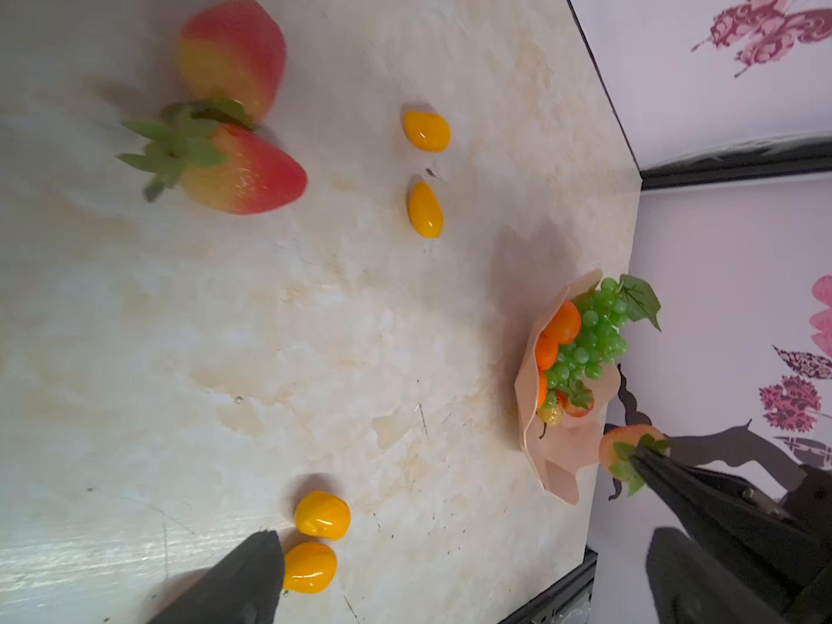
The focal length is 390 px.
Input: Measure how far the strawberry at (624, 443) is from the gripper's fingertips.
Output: ~0.161 m.
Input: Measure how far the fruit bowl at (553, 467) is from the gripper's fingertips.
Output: ~0.403 m.
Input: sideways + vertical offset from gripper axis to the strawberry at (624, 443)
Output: 0.095 m to the right; 0.066 m down.
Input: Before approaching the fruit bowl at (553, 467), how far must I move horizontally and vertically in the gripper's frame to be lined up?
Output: 0.113 m to the right; 0.257 m down.
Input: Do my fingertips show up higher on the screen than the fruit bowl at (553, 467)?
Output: No.
